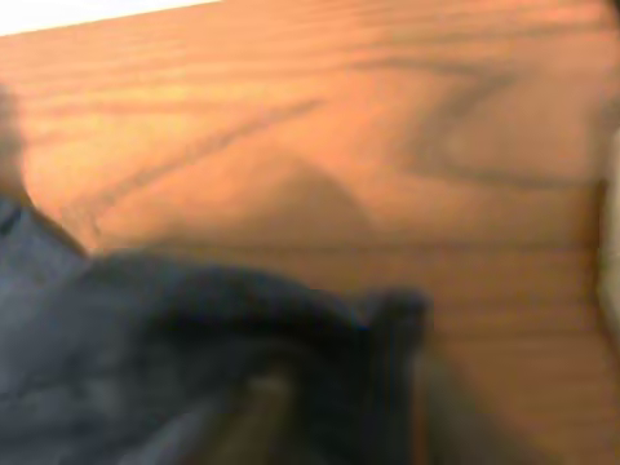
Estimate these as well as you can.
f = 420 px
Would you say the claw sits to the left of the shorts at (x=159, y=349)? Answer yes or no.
No
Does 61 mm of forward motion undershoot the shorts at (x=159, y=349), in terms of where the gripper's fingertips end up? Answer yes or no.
No
